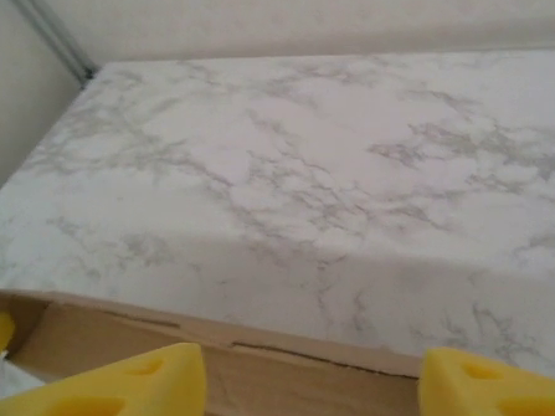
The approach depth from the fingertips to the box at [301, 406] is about 3.8 in.
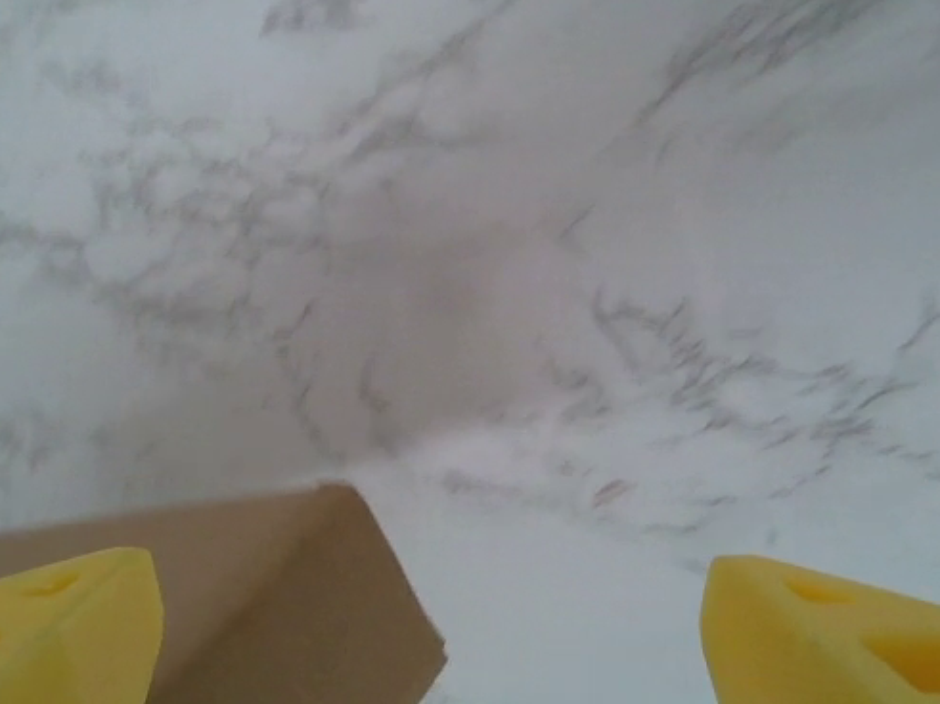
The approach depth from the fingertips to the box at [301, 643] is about 1.3 in.
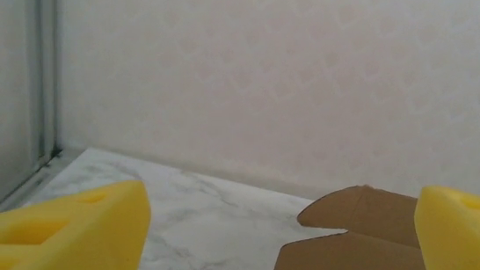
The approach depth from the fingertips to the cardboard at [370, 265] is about 3.8 in.
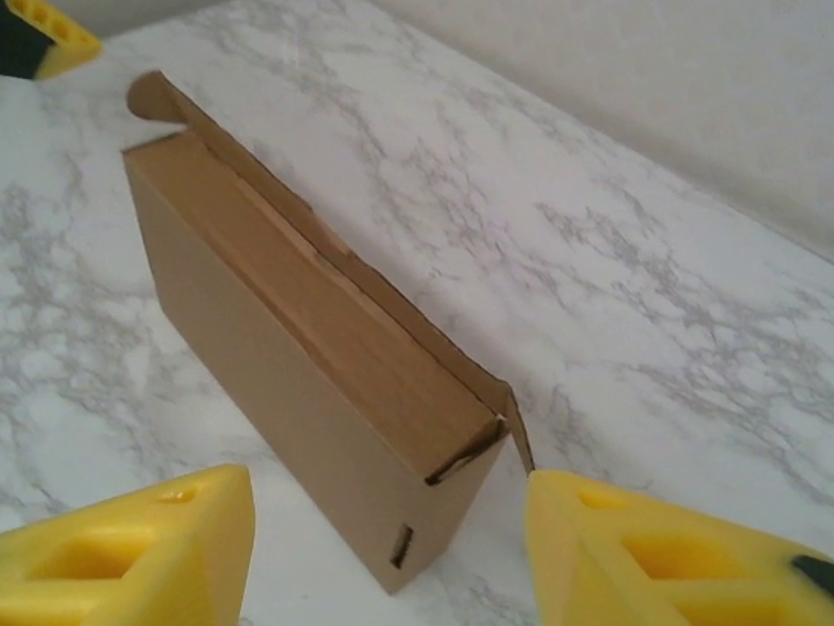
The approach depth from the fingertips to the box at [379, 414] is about 5.8 in.
